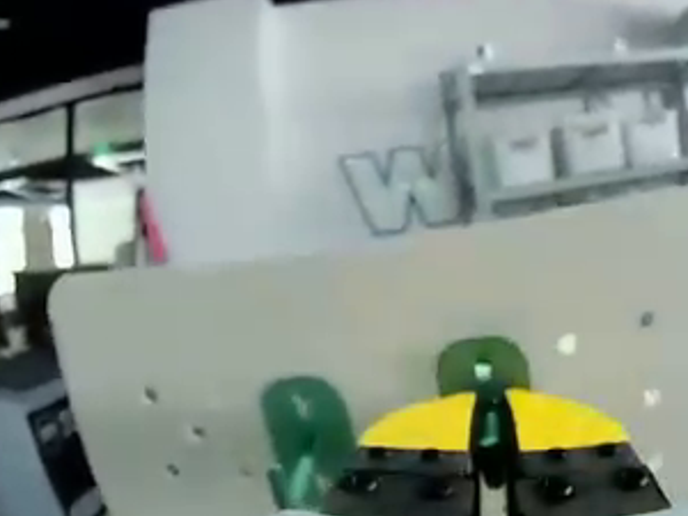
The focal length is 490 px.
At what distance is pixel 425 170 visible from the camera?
246.7 centimetres

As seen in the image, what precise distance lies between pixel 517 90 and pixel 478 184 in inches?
23.94

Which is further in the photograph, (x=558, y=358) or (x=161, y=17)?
(x=161, y=17)

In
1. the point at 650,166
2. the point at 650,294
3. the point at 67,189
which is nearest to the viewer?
the point at 650,294

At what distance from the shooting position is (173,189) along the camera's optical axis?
8.163ft

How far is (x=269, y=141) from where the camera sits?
7.971 ft

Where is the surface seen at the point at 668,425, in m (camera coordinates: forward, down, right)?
(0.127, 0.060, 0.099)

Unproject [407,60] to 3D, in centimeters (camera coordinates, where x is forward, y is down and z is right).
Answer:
(245.2, -105.1, 31.2)

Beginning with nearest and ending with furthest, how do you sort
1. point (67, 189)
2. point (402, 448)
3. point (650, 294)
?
point (402, 448)
point (650, 294)
point (67, 189)

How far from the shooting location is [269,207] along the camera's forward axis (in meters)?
2.411

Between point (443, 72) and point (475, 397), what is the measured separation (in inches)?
97.91

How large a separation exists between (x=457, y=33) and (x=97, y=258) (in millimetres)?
2903

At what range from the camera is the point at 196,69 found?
8.158 feet

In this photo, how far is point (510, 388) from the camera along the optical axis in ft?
0.388

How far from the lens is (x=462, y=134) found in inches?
92.55

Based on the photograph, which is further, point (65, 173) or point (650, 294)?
point (65, 173)

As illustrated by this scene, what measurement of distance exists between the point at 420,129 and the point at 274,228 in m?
0.911

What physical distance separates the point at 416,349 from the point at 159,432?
8.9 centimetres

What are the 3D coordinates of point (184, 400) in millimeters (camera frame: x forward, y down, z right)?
(143, 45, -51)

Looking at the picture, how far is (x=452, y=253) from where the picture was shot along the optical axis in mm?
131

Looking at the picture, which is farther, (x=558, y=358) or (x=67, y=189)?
(x=67, y=189)

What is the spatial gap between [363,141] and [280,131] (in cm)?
44.8

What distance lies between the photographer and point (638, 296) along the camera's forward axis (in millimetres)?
126
